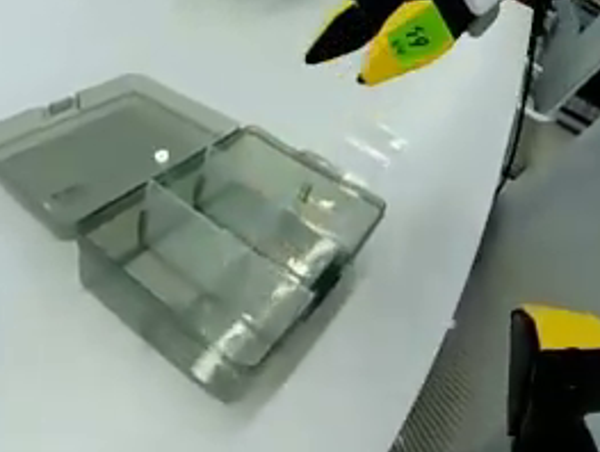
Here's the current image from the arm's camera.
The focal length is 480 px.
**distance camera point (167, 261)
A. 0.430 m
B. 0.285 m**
B. 0.285 m

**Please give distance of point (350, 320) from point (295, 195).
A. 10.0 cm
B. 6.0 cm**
A. 10.0 cm

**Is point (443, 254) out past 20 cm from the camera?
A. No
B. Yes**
B. Yes

